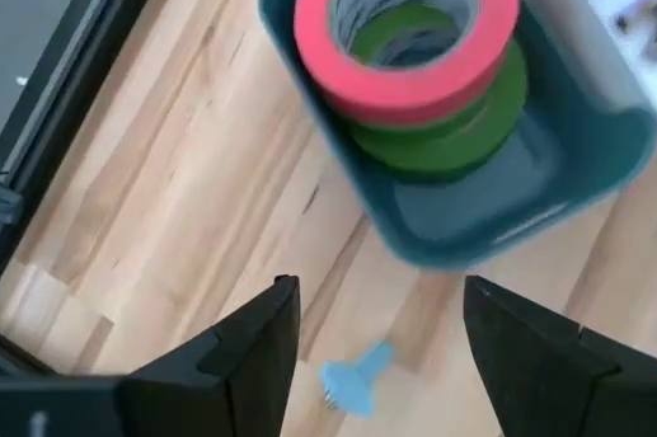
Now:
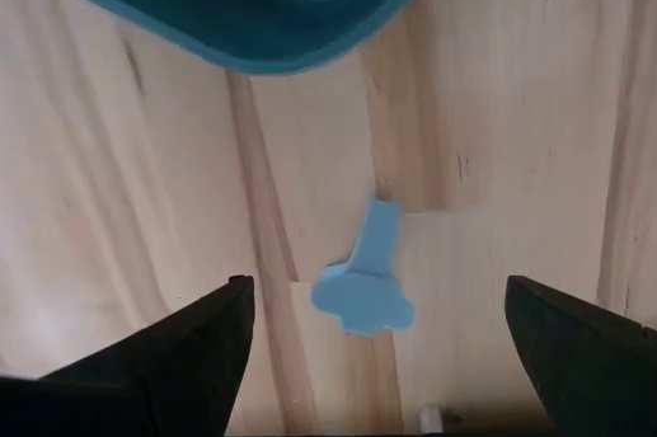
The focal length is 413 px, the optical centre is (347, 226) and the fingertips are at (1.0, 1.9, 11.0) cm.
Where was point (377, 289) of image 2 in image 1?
[360, 387]
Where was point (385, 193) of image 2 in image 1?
[391, 339]
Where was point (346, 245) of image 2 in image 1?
[346, 358]
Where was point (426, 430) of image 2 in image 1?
out of view
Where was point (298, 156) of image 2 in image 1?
[357, 293]
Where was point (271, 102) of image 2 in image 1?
[364, 258]
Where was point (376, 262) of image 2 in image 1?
[367, 373]
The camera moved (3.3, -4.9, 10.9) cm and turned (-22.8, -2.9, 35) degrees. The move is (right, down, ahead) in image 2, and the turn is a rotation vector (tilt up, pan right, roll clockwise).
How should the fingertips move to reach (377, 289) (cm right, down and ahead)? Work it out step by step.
Same point in image 1: (360, 387)
Lens distortion: small
Corrected for the turn = (360, 387) rotated by (22.8, 2.9, -35) degrees = (416, 185)
Shift in y = 185 - 289 = -104 px
Pixels from centre = 185 - 226 = -41 px
Depth = (focal length × move down - pixels from centre × move ahead) / shift = (413 × (-4.9) - (-41) × 10.9) / (-104) = (-2023.7 - (-446.9)) / (-104) = -1576.8 / (-104) = 15.2 cm
Right of the camera = (x - centre x) × depth / focal length = (377 - 347) × 15.2 / 413 = 1.1 cm
Down from the camera = (y - centre y) × depth / focal length = (289 - 226) × 15.2 / 413 = 2.3 cm
Offset = (right, down, depth) - fingertips = (1.1, 2.3, 15.2) - (1.0, 1.9, 11.0) = (0.1, 0.4, 4.2) cm
If I closed now, would that point be between the fingertips? no
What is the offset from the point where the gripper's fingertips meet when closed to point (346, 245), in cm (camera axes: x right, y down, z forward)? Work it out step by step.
Same point in image 1: (346, 358)
Lens distortion: small
Corrected for the turn = (346, 358) rotated by (22.8, 2.9, -35) degrees = (391, 171)
Shift in y = 171 - 245 = -74 px
Pixels from centre = 171 - 226 = -55 px
Depth = (focal length × move down - pixels from centre × move ahead) / shift = (413 × (-4.9) - (-55) × 10.9) / (-74) = (-2023.7 - (-599.5)) / (-74) = -1424.2 / (-74) = 19.2 cm
Right of the camera = (x - centre x) × depth / focal length = (346 - 347) × 19.2 / 413 = 0.0 cm
Down from the camera = (y - centre y) × depth / focal length = (245 - 226) × 19.2 / 413 = 0.9 cm
Offset = (right, down, depth) - fingertips = (0.0, 0.9, 19.2) - (1.0, 1.9, 11.0) = (-1.0, -1.0, 8.2) cm
If I closed now, would that point be between the fingertips? no
